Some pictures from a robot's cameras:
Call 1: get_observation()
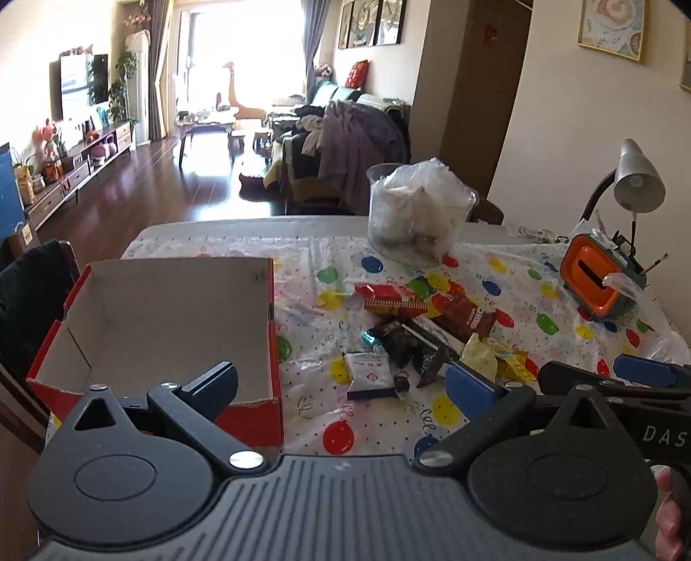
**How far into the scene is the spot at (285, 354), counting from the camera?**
approximately 42.2 cm

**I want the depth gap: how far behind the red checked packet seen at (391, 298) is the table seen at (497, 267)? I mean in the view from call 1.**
approximately 20.2 cm

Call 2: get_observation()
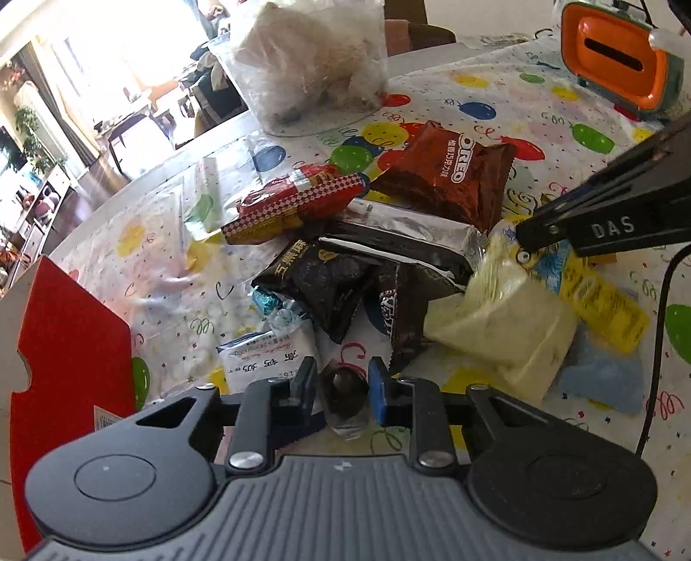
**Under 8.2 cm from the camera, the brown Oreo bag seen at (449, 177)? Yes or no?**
no

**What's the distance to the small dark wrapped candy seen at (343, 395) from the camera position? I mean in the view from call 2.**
approximately 14.6 cm

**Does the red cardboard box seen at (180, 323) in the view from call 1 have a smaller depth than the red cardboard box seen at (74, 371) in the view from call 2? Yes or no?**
no

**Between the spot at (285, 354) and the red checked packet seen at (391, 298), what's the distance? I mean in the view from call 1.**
approximately 17.3 cm

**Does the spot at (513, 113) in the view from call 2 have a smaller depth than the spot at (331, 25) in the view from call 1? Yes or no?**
yes

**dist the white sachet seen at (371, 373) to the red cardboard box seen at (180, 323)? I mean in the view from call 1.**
approximately 28.2 cm

